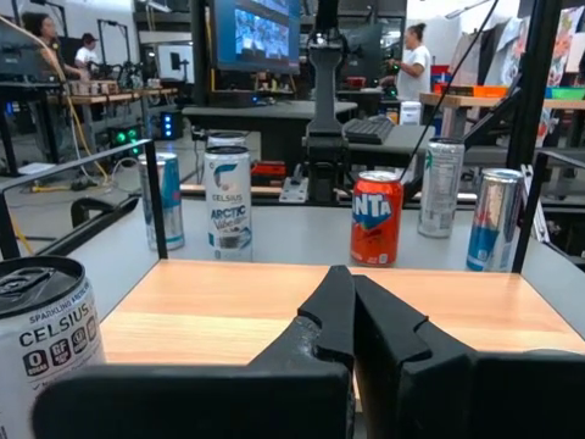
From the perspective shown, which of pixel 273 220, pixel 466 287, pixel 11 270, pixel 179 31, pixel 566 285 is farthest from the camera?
pixel 179 31

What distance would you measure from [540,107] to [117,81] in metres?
5.115

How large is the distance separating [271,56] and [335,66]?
2.960ft

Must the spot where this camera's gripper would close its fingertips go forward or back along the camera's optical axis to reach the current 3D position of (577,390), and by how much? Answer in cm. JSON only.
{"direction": "back", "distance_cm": 7.5}

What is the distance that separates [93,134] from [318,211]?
15.773ft

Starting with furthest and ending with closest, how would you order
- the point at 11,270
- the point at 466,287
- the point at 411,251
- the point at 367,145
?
the point at 367,145
the point at 411,251
the point at 466,287
the point at 11,270

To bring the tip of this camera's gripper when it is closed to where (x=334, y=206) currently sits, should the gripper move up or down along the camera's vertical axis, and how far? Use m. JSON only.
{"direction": "up", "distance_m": 0.045}

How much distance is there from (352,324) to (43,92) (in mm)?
5352

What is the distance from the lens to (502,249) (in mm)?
507

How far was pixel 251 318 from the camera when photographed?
34.2 centimetres

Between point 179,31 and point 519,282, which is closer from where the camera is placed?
point 519,282

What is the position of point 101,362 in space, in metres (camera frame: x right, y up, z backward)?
(-0.093, -0.070, -0.196)

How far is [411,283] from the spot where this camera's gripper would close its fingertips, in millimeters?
310

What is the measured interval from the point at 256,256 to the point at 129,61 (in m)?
4.996

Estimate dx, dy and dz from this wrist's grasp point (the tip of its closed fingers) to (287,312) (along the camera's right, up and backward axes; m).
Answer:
(-0.020, -0.062, -0.241)

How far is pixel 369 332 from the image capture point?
3.09 inches

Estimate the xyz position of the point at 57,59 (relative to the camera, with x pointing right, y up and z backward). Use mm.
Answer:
(-2550, 1745, -4398)

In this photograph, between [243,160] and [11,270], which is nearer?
[11,270]

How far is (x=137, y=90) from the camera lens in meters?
4.876

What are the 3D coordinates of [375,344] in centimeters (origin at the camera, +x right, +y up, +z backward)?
(1.6, -2.4, -7.5)

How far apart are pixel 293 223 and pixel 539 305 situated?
1.337ft

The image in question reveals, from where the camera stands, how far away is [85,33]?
466.1 centimetres

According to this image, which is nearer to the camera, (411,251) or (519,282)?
(519,282)

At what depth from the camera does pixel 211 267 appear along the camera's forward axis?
433 mm

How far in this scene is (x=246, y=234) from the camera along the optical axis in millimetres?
530

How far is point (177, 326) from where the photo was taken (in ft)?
1.093

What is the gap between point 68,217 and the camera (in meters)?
3.286
